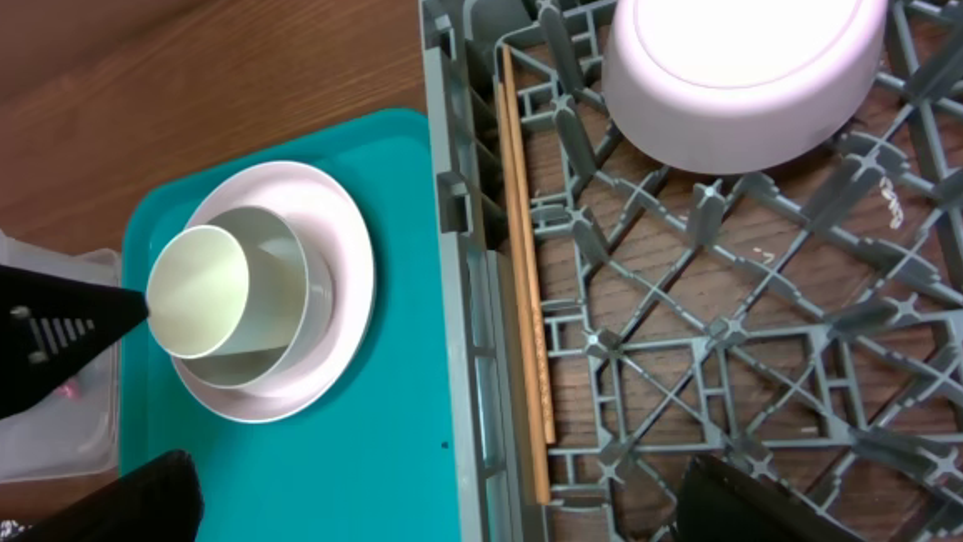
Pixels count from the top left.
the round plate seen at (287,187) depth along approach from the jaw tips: 32 cm
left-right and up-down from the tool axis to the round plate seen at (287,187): left: 11 cm; down: 3 cm
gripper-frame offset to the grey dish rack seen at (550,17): right: 5 cm; up: 8 cm; forward: 21 cm
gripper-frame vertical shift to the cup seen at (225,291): down: 6 cm
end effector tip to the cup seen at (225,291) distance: 24 cm
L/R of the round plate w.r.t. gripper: left
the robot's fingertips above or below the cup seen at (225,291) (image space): below
